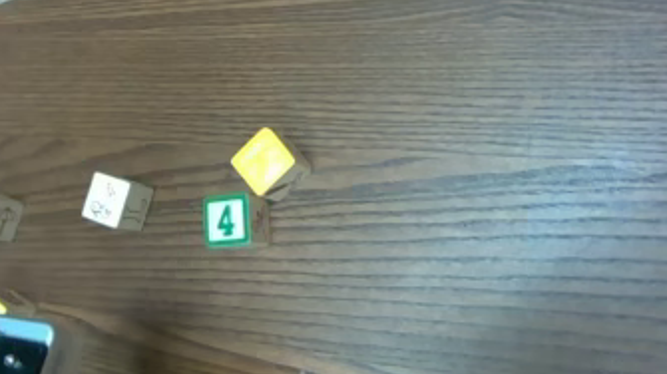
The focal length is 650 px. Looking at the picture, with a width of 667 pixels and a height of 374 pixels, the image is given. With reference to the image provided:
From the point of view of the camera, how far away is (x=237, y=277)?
39.7cm

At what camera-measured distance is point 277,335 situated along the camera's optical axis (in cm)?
38.5

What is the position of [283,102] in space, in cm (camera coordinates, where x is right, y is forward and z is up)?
(-3.2, 40.4, 5.3)

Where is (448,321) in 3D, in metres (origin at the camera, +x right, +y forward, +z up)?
(0.061, 0.356, -0.073)

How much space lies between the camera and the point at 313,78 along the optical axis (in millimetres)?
400

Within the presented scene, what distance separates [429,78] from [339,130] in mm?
60

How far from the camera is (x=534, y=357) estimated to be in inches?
13.42

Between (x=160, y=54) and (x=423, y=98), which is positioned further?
(x=160, y=54)

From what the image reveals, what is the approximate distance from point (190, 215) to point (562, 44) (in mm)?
241

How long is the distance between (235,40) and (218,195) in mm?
112

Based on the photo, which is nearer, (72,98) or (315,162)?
(315,162)

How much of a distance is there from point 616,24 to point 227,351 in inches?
11.18

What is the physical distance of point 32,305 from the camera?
0.44 metres

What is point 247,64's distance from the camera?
1.366 feet

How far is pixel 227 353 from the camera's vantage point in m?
0.39

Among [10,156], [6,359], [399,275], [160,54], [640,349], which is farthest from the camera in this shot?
[10,156]

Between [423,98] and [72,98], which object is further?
[72,98]

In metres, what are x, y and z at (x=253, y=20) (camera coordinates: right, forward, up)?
(-0.053, 0.419, 0.108)

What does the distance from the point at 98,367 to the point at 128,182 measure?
13.0 cm

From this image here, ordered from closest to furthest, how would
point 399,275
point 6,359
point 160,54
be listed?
point 6,359, point 399,275, point 160,54

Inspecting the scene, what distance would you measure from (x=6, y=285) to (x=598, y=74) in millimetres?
412

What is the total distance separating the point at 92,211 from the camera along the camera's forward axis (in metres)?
0.40

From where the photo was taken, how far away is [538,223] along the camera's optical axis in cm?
35.0
